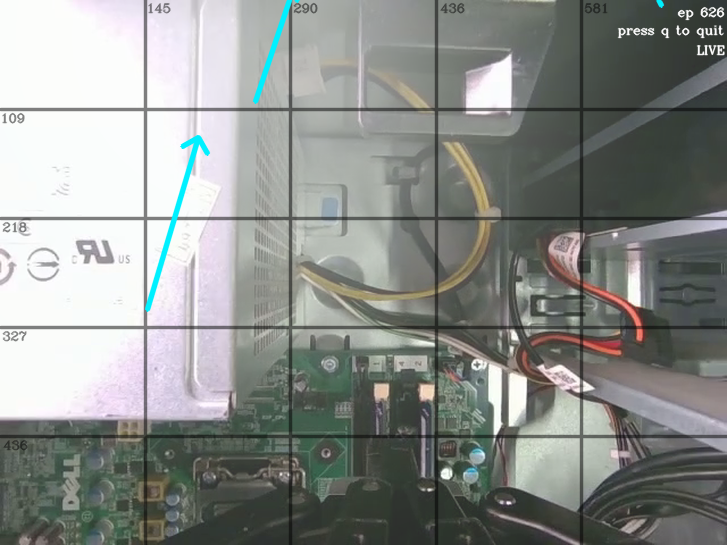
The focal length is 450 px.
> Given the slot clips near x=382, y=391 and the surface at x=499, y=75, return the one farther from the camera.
the slot clips near x=382, y=391
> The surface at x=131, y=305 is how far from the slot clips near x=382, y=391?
14.2cm
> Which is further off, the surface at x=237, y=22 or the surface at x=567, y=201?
the surface at x=567, y=201
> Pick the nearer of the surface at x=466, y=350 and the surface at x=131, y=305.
the surface at x=131, y=305
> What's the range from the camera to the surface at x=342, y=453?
22.0cm
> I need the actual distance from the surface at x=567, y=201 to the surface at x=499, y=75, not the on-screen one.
11.5cm
